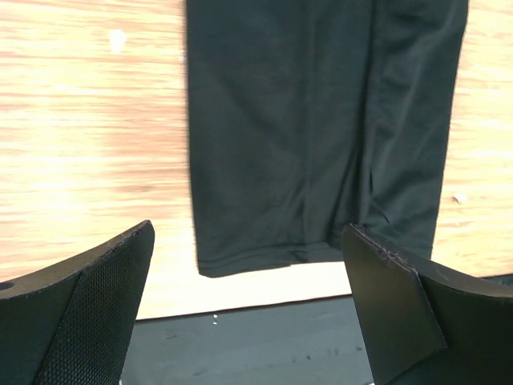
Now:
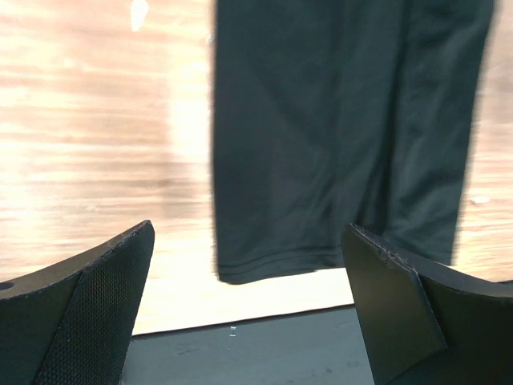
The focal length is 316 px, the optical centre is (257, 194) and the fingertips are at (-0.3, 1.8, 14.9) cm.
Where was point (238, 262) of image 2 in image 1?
[216, 258]
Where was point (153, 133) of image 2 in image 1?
[135, 145]
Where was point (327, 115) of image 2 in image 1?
[295, 123]
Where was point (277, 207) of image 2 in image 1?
[252, 207]
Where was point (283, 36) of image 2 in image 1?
[250, 51]
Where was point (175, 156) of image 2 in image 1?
[155, 164]
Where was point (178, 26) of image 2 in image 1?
[153, 48]
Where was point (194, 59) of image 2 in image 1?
[169, 78]
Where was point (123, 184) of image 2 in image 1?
[110, 190]
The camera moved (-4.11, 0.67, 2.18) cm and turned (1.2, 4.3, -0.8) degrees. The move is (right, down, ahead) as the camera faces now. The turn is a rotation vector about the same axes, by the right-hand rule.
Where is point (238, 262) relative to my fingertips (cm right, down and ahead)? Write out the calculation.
In image 1: (216, 258)
Lens distortion: small
Corrected for the turn = (216, 258) rotated by (-1.2, -4.3, 0.8) degrees = (190, 265)
Parallax in x = 190 - 238 = -48 px
Pixels from centre = 190 - 257 = -67 px
Depth = (focal length * move right - pixels from centre * move ahead) / parallax = (316 * (-4.11) - (-67) * 2.18) / (-48) = (-1298.76 - (-146.06)) / (-48) = -1152.7 / (-48) = 24.0 cm
Right of the camera = (x - centre x) * depth / focal length = (238 - 257) * 24.0 / 316 = -1.4 cm
Down from the camera = (y - centre y) * depth / focal length = (262 - 194) * 24.0 / 316 = 5.2 cm
From the fingertips = (right, down, depth) - fingertips = (-1.4, 5.2, 24.0) - (-0.3, 1.8, 14.9) = (-1.1, 3.4, 9.1) cm
Is that point where the fingertips would close? no
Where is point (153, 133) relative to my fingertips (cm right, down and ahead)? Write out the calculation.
In image 1: (135, 145)
Lens distortion: small
Corrected for the turn = (135, 145) rotated by (-1.2, -4.3, 0.8) degrees = (108, 148)
Parallax in x = 108 - 153 = -45 px
Pixels from centre = 108 - 257 = -149 px
Depth = (focal length * move right - pixels from centre * move ahead) / parallax = (316 * (-4.11) - (-149) * 2.18) / (-45) = (-1298.76 - (-324.82)) / (-45) = -973.94 / (-45) = 21.6 cm
Right of the camera = (x - centre x) * depth / focal length = (153 - 257) * 21.6 / 316 = -7.1 cm
Down from the camera = (y - centre y) * depth / focal length = (133 - 194) * 21.6 / 316 = -4.2 cm
From the fingertips = (right, down, depth) - fingertips = (-7.1, -4.2, 21.6) - (-0.3, 1.8, 14.9) = (-6.8, -6.0, 6.7) cm
Is that point where the fingertips would close? no
